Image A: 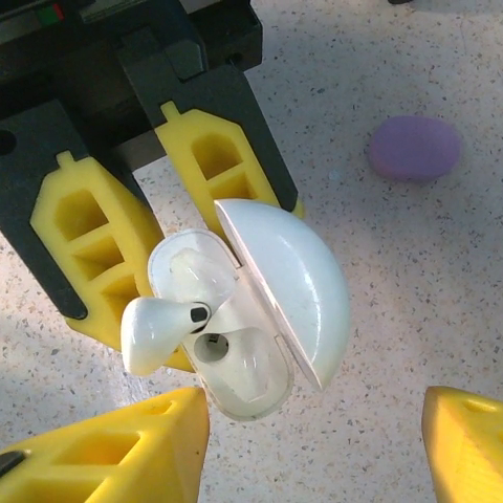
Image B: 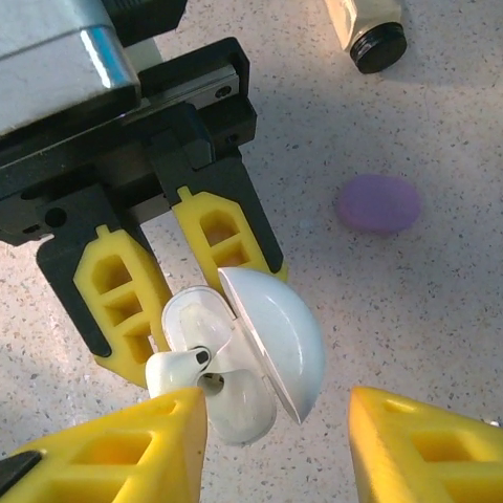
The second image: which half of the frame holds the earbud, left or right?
left
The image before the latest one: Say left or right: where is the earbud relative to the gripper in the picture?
left
